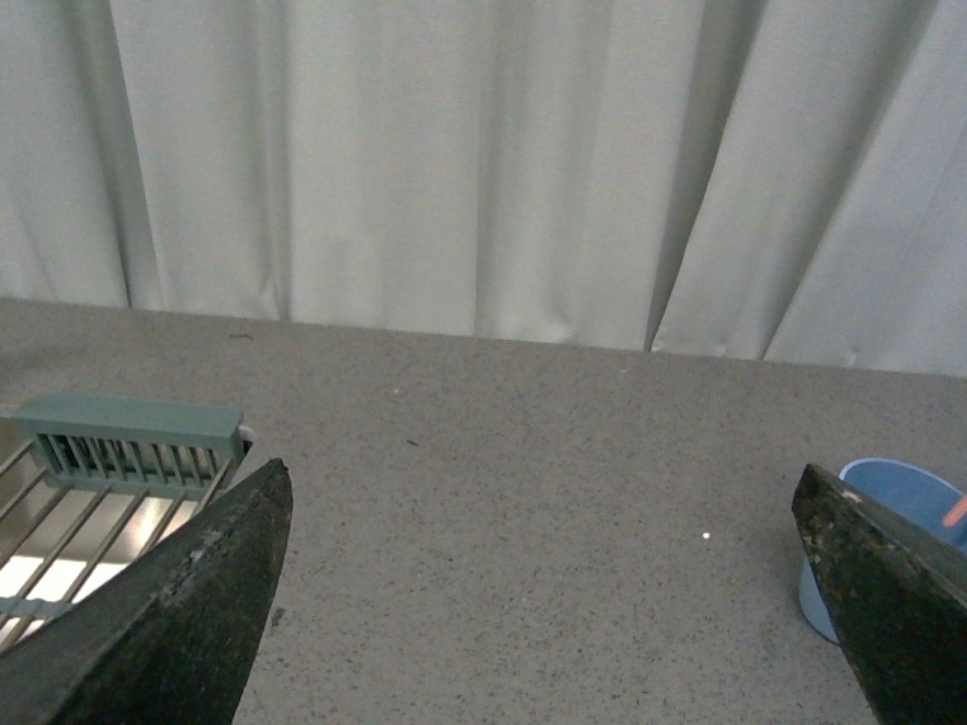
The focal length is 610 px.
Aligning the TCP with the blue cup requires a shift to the right.
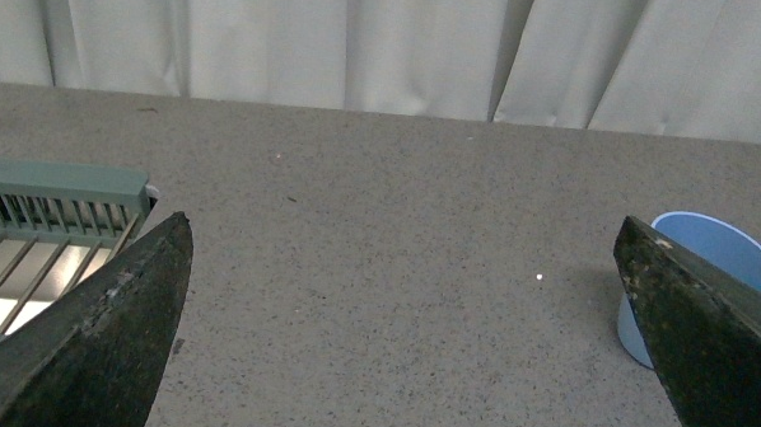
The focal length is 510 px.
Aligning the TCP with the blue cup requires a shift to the right.
